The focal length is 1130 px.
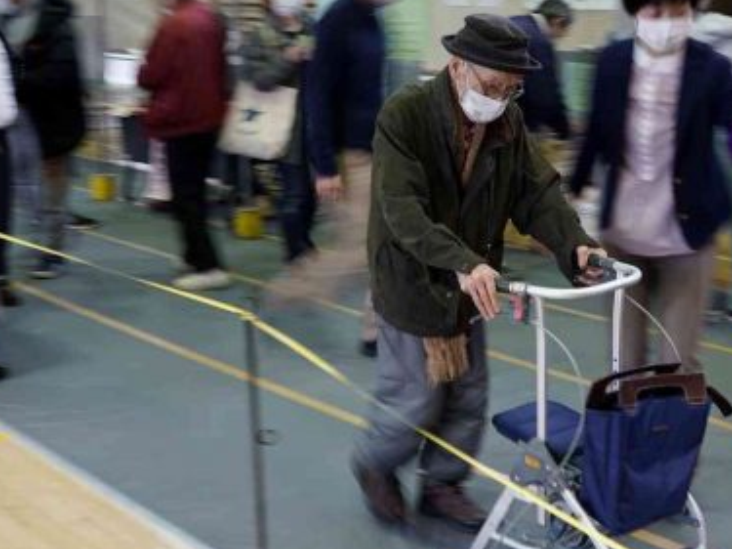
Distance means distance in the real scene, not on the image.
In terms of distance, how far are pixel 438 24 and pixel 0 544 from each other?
640 centimetres

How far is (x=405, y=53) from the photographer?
19.4ft

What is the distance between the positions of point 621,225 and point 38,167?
3411mm

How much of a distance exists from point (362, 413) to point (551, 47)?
62.8 inches

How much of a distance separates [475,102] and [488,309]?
47 centimetres

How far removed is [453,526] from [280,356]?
155 centimetres

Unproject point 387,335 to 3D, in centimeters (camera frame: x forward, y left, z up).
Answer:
(275, -5, -15)

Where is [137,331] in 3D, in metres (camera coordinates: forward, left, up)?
(4.77, 0.94, -0.23)

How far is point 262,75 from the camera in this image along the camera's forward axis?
6283mm

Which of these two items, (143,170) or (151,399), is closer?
(151,399)

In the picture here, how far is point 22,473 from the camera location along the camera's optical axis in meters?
3.46

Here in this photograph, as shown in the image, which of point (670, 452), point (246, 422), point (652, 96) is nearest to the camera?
point (670, 452)

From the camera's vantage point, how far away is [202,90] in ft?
16.4

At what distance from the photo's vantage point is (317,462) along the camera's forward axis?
3.45m

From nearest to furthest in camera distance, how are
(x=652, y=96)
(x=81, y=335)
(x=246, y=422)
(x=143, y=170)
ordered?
1. (x=652, y=96)
2. (x=246, y=422)
3. (x=81, y=335)
4. (x=143, y=170)

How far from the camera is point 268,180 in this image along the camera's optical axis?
6897 mm

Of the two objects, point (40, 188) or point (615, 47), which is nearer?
point (615, 47)

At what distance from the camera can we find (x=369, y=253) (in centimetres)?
271

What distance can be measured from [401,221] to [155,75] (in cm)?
297

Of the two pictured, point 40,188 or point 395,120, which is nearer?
point 395,120

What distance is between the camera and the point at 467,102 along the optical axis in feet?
7.93

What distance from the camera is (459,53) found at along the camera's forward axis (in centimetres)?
236

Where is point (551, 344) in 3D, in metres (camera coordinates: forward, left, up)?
(4.44, -0.73, -0.28)
